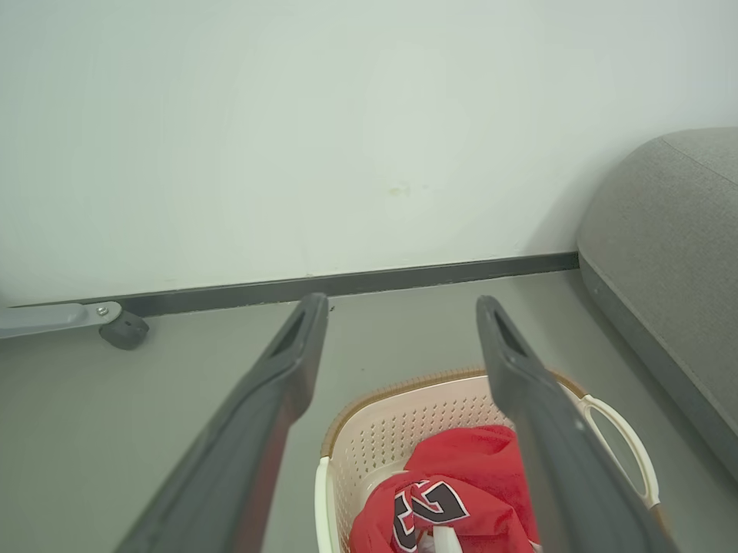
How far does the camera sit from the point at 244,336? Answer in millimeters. 633
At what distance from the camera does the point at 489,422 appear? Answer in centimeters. 47.2
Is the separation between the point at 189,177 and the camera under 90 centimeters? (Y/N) Y
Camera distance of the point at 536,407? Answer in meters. 0.082
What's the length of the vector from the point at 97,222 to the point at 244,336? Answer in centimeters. 26.2
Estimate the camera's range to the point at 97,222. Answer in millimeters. 542
